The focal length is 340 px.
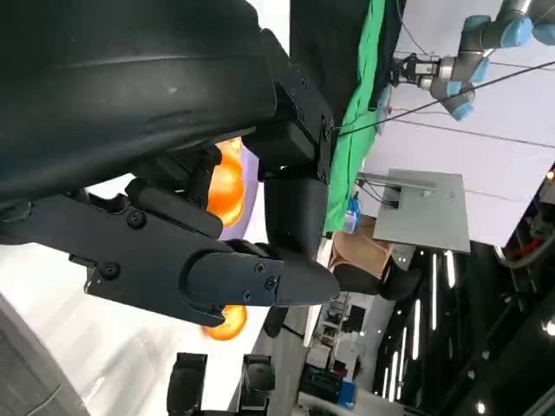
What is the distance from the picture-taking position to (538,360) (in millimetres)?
3214

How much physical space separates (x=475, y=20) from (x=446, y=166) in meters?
1.322

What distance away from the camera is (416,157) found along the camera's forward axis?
2.264 m

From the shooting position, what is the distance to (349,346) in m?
5.712

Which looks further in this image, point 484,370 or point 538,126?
point 484,370

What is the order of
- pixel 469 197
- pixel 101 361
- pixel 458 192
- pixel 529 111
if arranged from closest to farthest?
pixel 101 361 → pixel 458 192 → pixel 529 111 → pixel 469 197

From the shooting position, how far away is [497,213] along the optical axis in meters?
2.266

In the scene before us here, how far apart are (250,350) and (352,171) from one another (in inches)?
23.85

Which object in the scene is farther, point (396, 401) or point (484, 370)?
point (396, 401)

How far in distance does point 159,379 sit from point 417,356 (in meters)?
5.706

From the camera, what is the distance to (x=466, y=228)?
1347mm

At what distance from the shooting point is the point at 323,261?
126.7cm

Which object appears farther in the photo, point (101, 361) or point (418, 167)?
point (418, 167)

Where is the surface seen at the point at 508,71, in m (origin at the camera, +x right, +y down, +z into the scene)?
(1.200, -0.734, 1.787)

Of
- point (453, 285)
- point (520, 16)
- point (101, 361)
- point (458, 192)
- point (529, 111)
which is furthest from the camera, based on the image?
point (453, 285)

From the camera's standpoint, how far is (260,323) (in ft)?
2.603

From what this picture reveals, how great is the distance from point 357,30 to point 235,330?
637 millimetres

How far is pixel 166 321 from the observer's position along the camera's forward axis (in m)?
0.364

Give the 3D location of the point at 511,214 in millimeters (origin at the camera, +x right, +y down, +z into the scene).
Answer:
(1512, 34, 2232)

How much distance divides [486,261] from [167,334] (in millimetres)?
4930

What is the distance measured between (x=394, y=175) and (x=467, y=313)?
3.688 metres

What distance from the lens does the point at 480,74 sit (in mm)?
1100

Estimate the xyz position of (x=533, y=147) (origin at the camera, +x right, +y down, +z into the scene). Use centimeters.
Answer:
(145.1, -35.7, 194.5)
